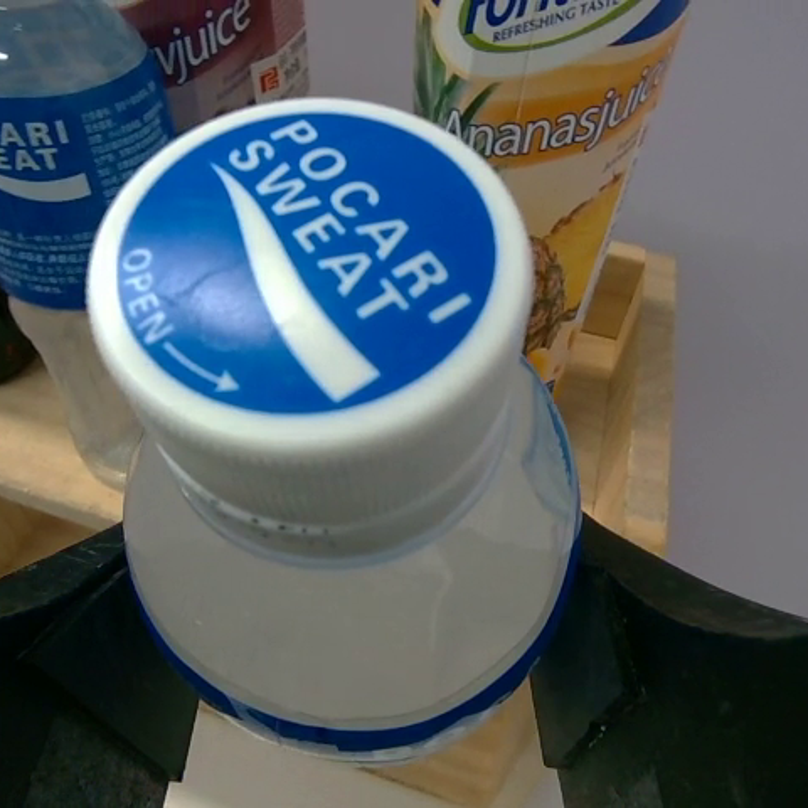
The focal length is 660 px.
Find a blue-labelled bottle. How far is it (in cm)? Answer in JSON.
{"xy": [354, 504], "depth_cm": 6.4}
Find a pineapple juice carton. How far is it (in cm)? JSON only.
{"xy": [549, 85], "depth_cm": 17.4}
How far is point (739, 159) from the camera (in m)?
0.383
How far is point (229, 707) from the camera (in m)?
0.090
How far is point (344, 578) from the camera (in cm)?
8.1
